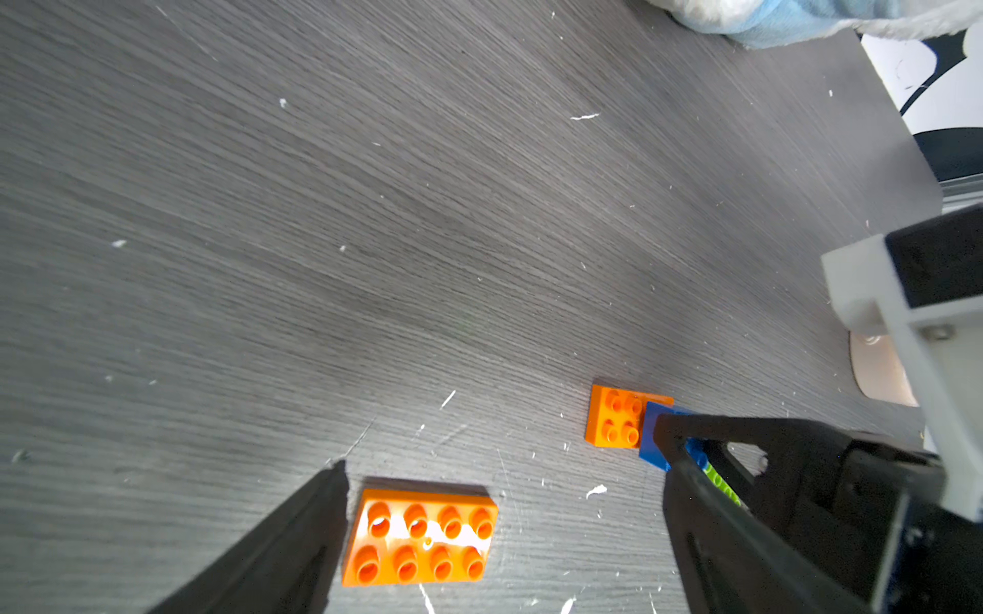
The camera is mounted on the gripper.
Of the two candidates, the orange brick at pixel (421, 535) and the blue lego brick at pixel (650, 453), the one nearest the TCP is the orange brick.
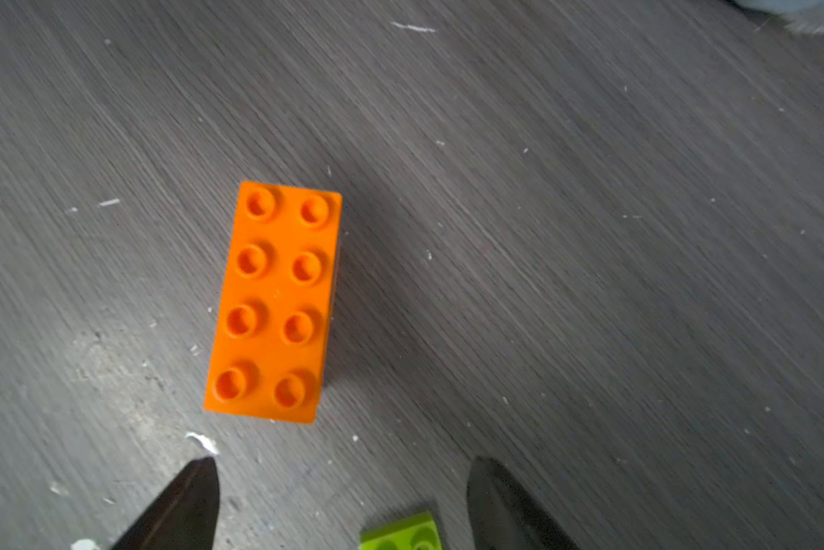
Of the two candidates, the orange brick at pixel (275, 304) and the small green square brick at pixel (400, 549), the one nearest the TCP is the orange brick.
